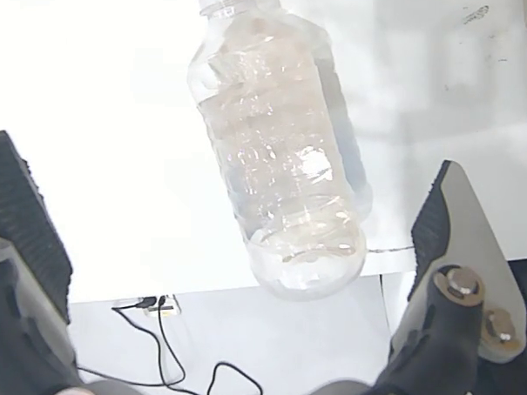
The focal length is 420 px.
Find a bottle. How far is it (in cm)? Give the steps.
Location: (256, 90)
Edges: (212, 146), (326, 108)
Apparent size = √((326 - 212)² + (146 - 108)²) = 120 px
True size ≈ 6.2 cm
Depth = focal length × true size / apparent size = 420 × 6.2 / 120 = 21.7 cm
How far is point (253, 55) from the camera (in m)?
0.20
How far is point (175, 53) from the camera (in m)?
0.26
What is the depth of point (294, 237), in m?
0.22
